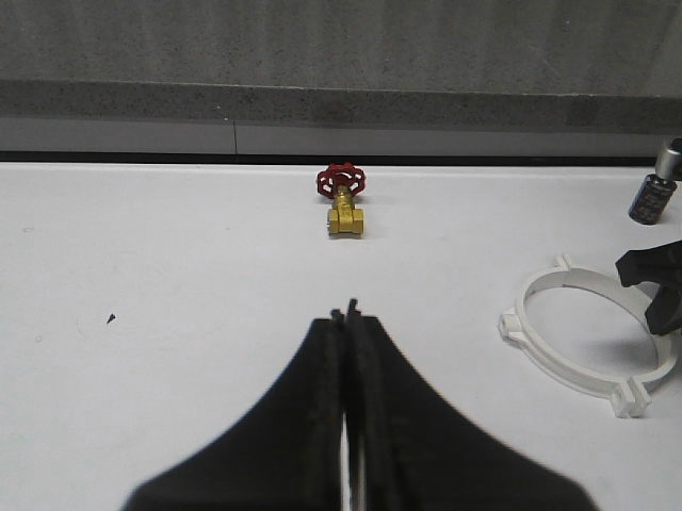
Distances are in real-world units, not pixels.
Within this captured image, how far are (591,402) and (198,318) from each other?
1.009ft

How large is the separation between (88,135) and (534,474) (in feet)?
2.013

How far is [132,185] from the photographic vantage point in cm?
56.3

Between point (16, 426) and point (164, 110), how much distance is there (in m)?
0.333

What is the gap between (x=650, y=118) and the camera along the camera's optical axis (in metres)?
0.614

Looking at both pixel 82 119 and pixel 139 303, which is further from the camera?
pixel 82 119

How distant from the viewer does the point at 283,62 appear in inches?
23.76

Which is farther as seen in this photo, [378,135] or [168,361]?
[378,135]

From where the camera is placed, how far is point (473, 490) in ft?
0.188

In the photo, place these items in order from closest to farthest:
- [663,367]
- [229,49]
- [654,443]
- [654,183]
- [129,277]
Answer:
[654,443] < [663,367] < [129,277] < [654,183] < [229,49]

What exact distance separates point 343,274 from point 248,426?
1.325 feet

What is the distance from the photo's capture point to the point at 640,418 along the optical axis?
379 millimetres

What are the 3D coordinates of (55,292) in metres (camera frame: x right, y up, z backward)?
(-0.238, -0.050, -0.439)

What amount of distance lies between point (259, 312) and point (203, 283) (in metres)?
0.061

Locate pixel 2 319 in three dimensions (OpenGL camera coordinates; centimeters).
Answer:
(-26.6, -6.9, -41.2)

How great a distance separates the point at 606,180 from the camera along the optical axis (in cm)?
63.2

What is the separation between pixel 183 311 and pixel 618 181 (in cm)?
51.8

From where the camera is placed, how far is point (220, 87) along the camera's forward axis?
54.4 centimetres

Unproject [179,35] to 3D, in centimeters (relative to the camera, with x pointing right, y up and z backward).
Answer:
(-18.3, 22.1, -59.2)

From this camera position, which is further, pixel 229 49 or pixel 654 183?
pixel 229 49

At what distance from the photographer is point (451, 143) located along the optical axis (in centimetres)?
62.4

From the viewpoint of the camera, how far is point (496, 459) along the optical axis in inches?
2.59

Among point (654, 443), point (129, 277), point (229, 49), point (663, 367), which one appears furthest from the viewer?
point (229, 49)
